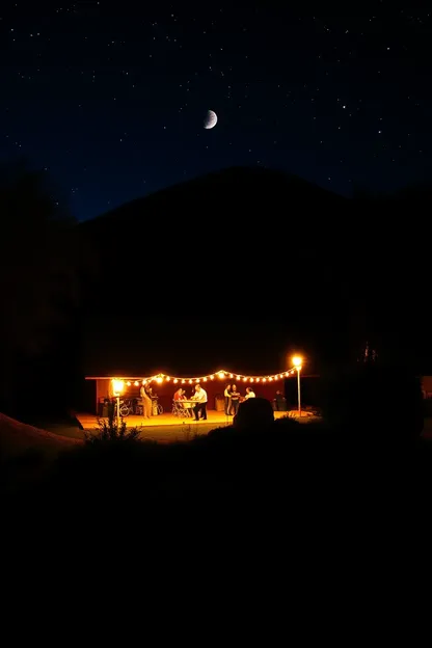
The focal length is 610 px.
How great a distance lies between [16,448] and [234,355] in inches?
660

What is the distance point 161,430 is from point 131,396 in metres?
7.11

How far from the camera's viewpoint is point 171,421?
20.6 meters

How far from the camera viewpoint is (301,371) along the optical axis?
25.6 metres

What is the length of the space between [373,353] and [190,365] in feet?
24.5

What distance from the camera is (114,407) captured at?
20.1m

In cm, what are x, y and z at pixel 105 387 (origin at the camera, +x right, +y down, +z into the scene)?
(-435, 251, 2398)

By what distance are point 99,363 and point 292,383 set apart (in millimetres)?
9411

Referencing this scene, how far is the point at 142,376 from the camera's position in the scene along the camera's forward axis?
2227cm

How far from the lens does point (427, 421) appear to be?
1980cm

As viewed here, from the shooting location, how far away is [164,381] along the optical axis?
23.1 m

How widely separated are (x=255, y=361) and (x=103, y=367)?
6.55 metres

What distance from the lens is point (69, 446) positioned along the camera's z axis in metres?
11.3

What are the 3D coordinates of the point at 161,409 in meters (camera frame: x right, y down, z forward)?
(-2.07, 3.25, 23.16)

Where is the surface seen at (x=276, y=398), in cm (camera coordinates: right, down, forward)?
(239, 292, 2398)

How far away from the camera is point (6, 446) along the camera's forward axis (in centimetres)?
1056

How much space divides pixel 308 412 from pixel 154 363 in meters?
6.56

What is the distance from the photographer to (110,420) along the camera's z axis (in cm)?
992
